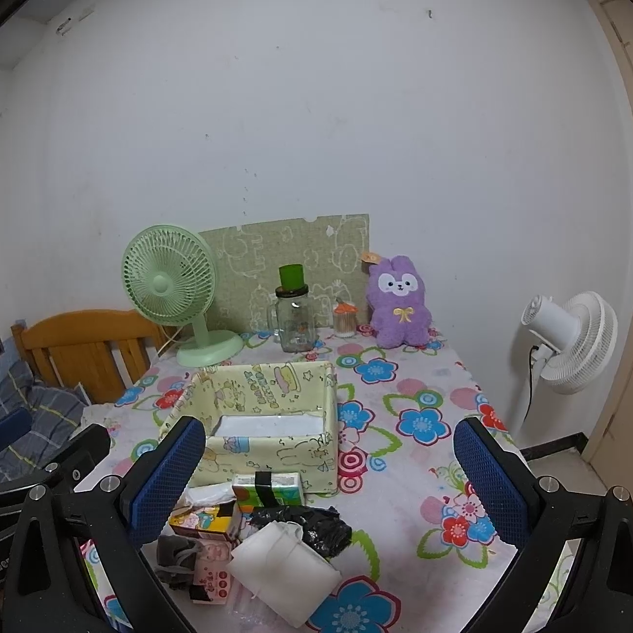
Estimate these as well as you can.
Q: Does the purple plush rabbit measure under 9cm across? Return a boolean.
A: false
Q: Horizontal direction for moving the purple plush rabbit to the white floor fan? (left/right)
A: right
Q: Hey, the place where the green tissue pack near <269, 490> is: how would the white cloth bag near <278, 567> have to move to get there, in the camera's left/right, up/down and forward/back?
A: left: 1.9cm, up: 4.0cm, forward: 7.9cm
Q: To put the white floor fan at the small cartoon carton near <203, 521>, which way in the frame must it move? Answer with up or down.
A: down
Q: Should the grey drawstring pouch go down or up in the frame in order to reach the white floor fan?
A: up
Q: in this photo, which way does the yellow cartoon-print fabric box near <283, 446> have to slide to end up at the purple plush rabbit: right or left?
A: right
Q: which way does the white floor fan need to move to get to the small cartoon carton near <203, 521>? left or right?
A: left
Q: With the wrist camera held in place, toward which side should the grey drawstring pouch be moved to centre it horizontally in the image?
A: right
